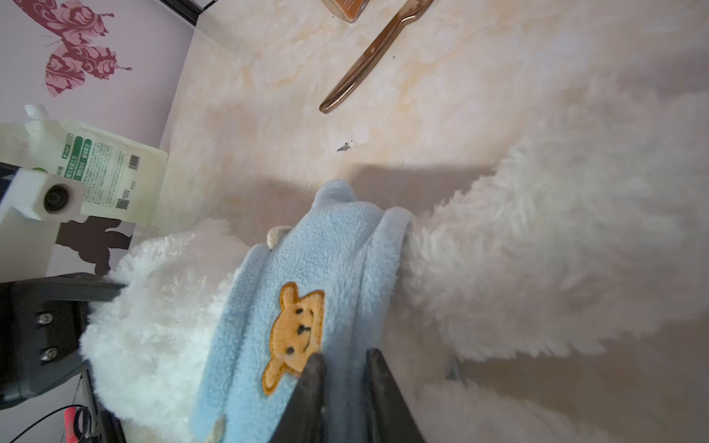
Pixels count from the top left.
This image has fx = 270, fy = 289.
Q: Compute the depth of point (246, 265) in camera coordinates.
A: 0.125 metres from the camera.
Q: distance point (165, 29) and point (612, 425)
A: About 0.858 metres, straight-line.
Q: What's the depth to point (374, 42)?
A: 0.221 metres from the camera.
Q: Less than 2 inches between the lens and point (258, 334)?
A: nope
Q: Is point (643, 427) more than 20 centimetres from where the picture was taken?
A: nope
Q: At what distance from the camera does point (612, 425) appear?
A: Maybe 0.113 metres.
